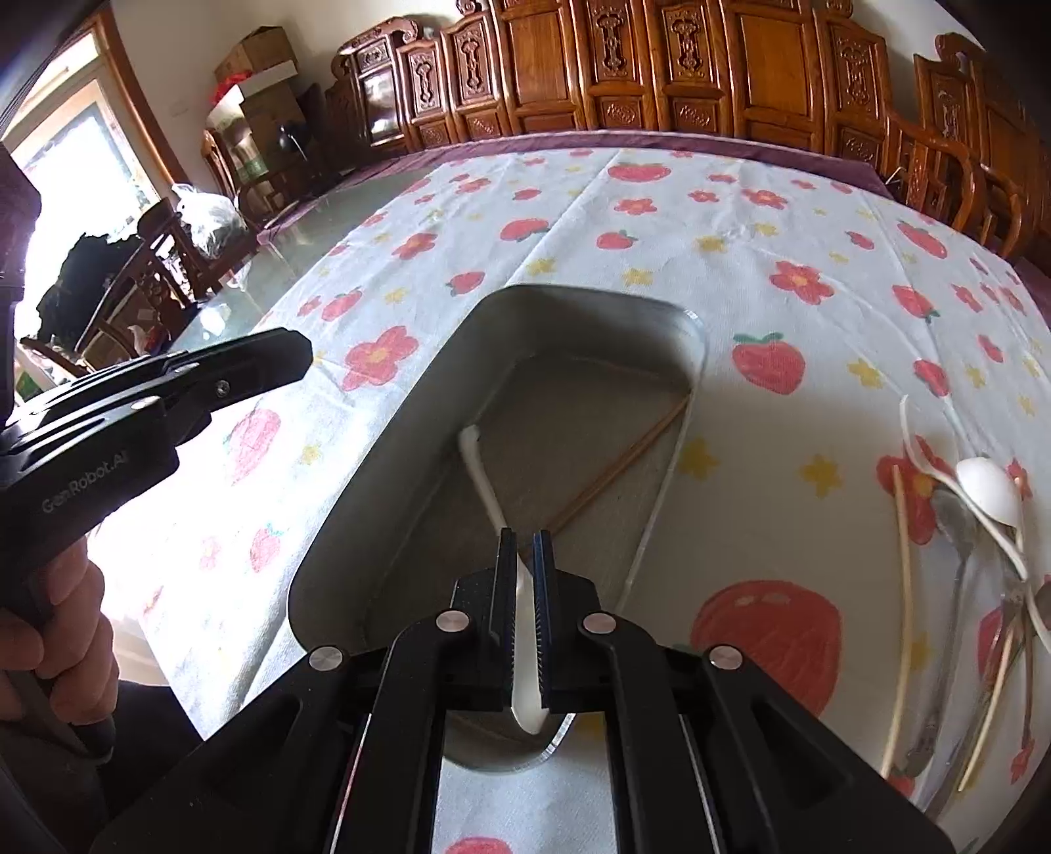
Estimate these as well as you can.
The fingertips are 5.3 cm off the table.
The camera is 17.7 cm above the table.
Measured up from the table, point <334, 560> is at 4.1 cm.
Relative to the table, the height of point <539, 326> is 2.7 cm.
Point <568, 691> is 9.7 cm above the table.
